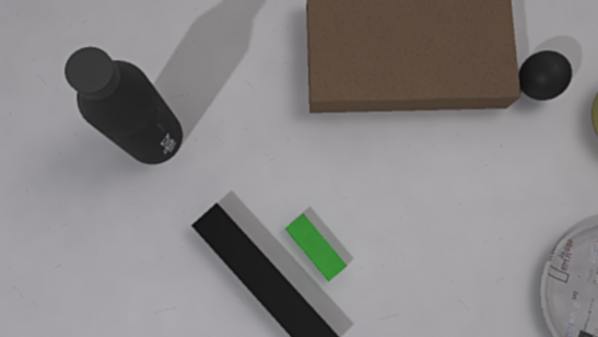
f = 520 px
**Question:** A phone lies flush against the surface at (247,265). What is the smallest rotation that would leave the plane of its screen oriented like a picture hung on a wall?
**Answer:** Approximately 90 degrees.

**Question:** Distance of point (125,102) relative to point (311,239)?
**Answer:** Approximately 7 in.

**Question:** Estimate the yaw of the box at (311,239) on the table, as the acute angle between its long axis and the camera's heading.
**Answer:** Approximately 41 degrees.

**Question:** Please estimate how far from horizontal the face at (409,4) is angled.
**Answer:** Approximately 0 degrees.

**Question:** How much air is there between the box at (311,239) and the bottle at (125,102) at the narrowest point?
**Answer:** Approximately 5 in.

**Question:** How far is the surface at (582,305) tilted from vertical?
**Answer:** Approximately 90 degrees.

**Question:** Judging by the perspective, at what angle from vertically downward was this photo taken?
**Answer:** Approximately 12 degrees.

